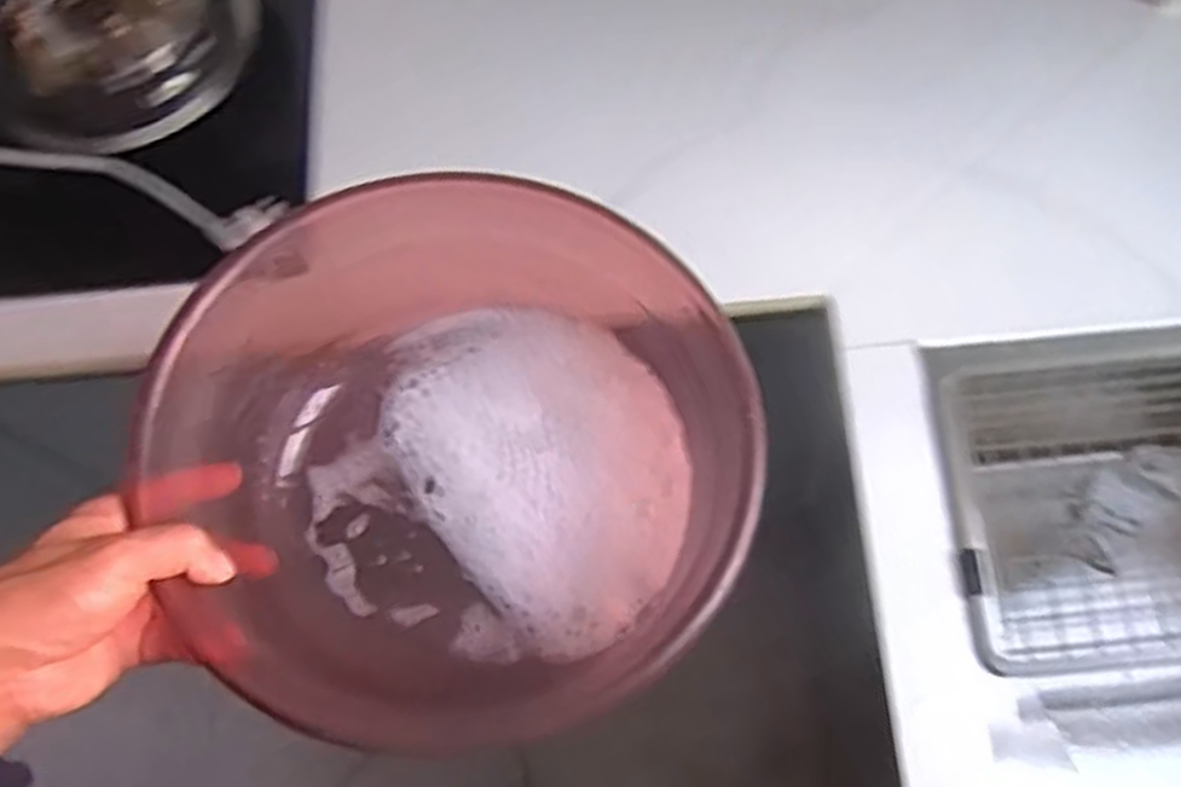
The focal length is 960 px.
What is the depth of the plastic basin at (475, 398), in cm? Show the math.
Edges: (127, 468), (765, 468)
Real size ≈ 36.2 cm
Size in the image = 765 - 127 = 638 px
Depth = focal length × real size / size in the image = 960 × 36.2 / 638 = 54.5 cm
